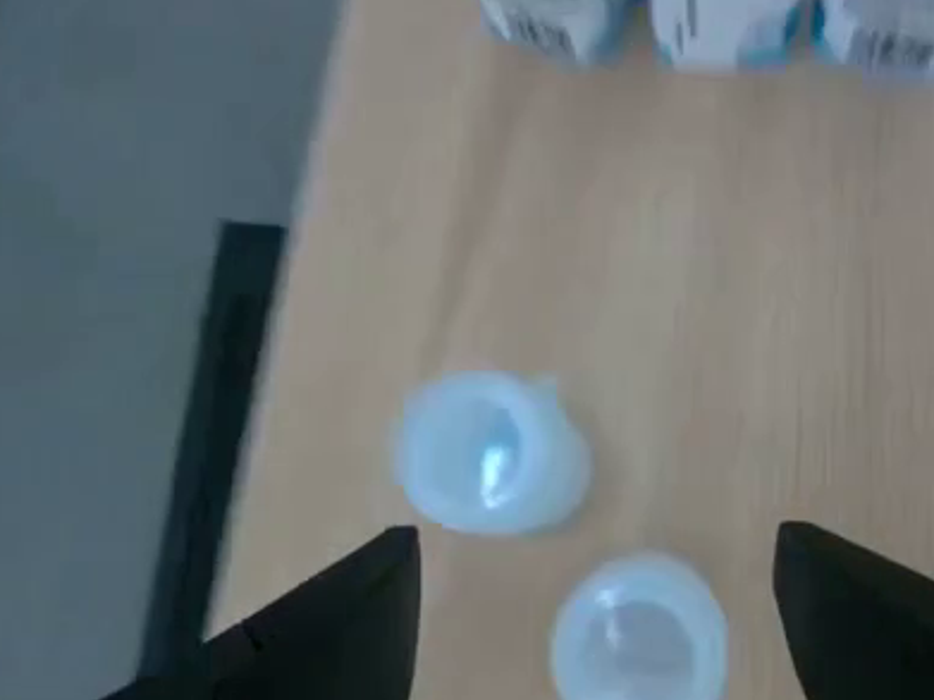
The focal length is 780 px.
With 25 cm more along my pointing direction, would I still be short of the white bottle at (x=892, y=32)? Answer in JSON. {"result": false}
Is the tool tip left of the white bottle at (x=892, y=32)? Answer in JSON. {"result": true}
